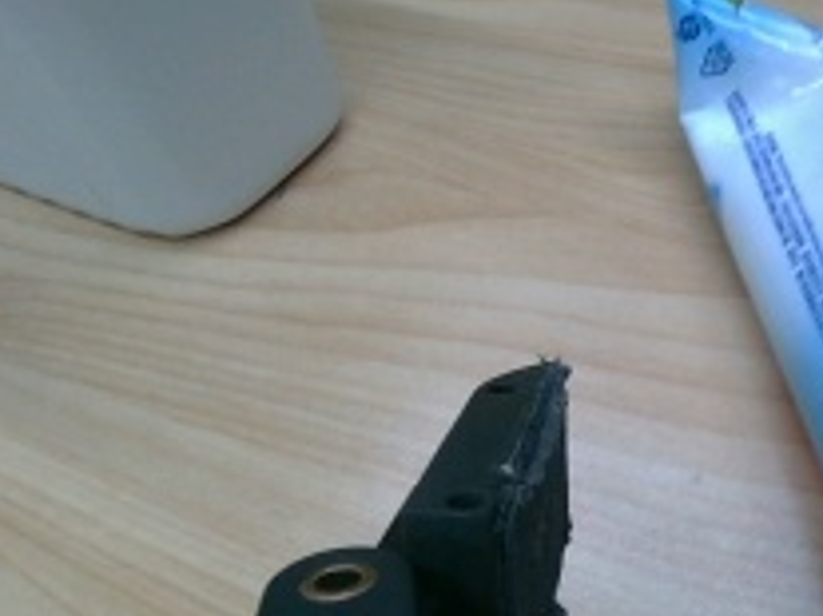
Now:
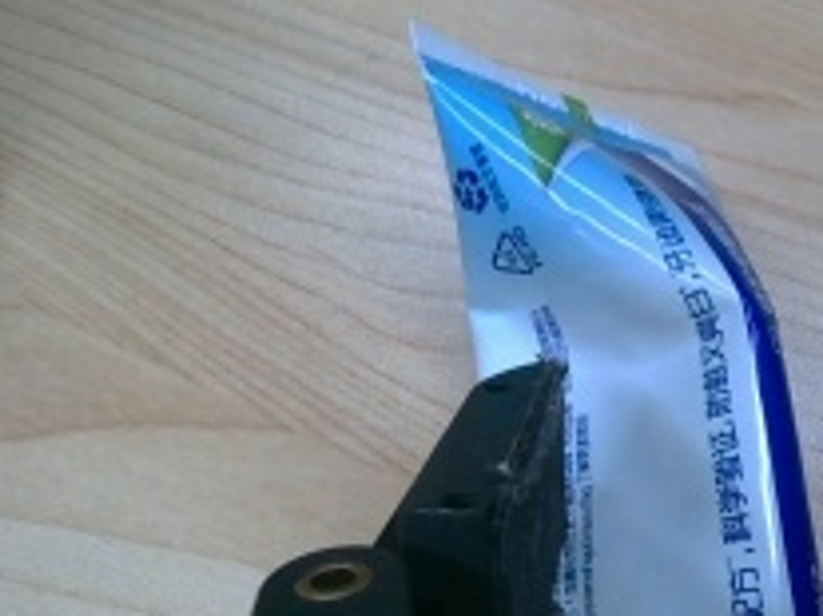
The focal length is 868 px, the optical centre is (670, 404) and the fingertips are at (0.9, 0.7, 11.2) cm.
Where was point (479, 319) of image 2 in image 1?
[690, 118]
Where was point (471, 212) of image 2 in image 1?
[688, 43]
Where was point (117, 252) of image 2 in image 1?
[430, 143]
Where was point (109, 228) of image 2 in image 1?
[424, 133]
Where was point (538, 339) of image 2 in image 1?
[732, 115]
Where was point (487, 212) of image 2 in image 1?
[699, 38]
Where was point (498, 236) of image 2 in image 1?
[705, 51]
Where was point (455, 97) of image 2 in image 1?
out of view
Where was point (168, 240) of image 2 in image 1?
[463, 136]
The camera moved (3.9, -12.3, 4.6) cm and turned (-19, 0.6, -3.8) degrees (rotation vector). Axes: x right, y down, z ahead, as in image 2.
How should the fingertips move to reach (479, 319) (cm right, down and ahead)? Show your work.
Match in image 1: (690, 118)
Lens distortion: small
Without the rotation = (690, 118) rotated by (19, -0.6, 3.8) degrees = (717, -253)
Shift in y = -253 - 319 = -572 px
Pixels from centre = -253 - 404 = -657 px
Depth = (focal length * move down - pixels from centre * move ahead) / shift = (868 * (-12.3) - (-657) * 4.6) / (-572) = (-10676.4 - (-3022.2)) / (-572) = -7654.2 / (-572) = 13.4 cm
Right of the camera = (x - centre x) * depth / focal length = (479 - 670) * 13.4 / 868 = -2.9 cm
Down from the camera = (y - centre y) * depth / focal length = (319 - 404) * 13.4 / 868 = -1.3 cm
From the fingertips = (right, down, depth) - fingertips = (-2.9, -1.3, 13.4) - (0.9, 0.7, 11.2) = (-3.8, -2.0, 2.2) cm
Between the fingers? no
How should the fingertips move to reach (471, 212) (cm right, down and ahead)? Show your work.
Match in image 1: (688, 43)
Lens distortion: small
Without the rotation = (688, 43) rotated by (19, -0.6, 3.8) degrees = (723, -363)
Shift in y = -363 - 212 = -575 px
Pixels from centre = -363 - 404 = -767 px
Depth = (focal length * move down - pixels from centre * move ahead) / shift = (868 * (-12.3) - (-767) * 4.6) / (-575) = (-10676.4 - (-3528.2)) / (-575) = -7148.2 / (-575) = 12.4 cm
Right of the camera = (x - centre x) * depth / focal length = (471 - 670) * 12.4 / 868 = -2.8 cm
Down from the camera = (y - centre y) * depth / focal length = (212 - 404) * 12.4 / 868 = -2.7 cm
From the fingertips = (right, down, depth) - fingertips = (-2.8, -2.7, 12.4) - (0.9, 0.7, 11.2) = (-3.7, -3.4, 1.2) cm
Between the fingers? no
